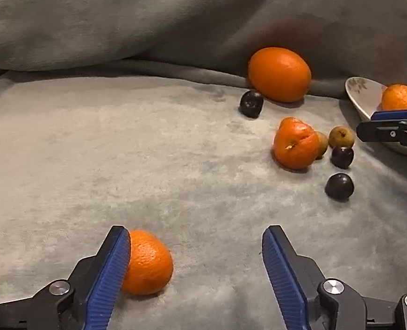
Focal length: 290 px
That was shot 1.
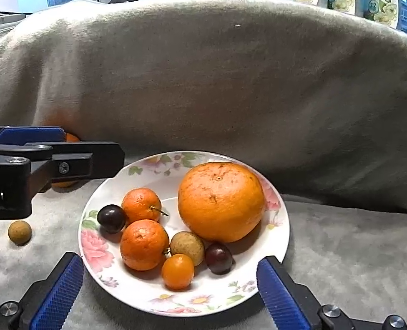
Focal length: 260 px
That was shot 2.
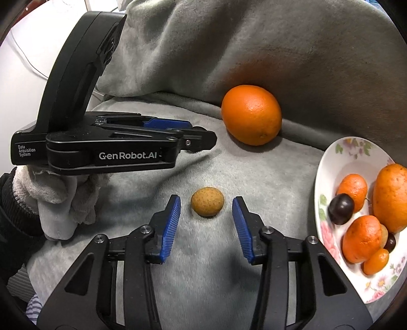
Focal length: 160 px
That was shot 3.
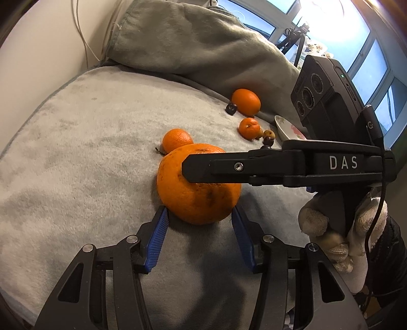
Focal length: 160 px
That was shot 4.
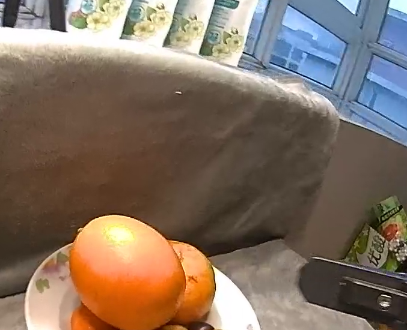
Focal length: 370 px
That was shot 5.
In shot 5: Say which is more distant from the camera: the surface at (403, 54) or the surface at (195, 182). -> the surface at (403, 54)
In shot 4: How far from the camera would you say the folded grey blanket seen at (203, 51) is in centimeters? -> about 26.5 centimetres
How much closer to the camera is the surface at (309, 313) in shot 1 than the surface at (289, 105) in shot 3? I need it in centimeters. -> 8.7 centimetres
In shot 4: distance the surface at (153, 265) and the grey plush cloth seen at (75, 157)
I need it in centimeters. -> about 12.4 centimetres
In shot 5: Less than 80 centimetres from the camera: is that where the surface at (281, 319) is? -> yes
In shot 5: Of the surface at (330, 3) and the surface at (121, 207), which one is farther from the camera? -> the surface at (330, 3)
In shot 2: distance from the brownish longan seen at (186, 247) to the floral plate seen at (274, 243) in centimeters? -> about 7.0 centimetres
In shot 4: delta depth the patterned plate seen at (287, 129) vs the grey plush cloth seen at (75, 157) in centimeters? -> about 31.6 centimetres
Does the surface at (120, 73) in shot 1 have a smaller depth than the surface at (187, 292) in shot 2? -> no
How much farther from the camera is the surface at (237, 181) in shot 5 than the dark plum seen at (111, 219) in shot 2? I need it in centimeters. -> 17.1 centimetres
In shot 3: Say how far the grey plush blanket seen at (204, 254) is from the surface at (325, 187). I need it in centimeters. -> about 11.6 centimetres
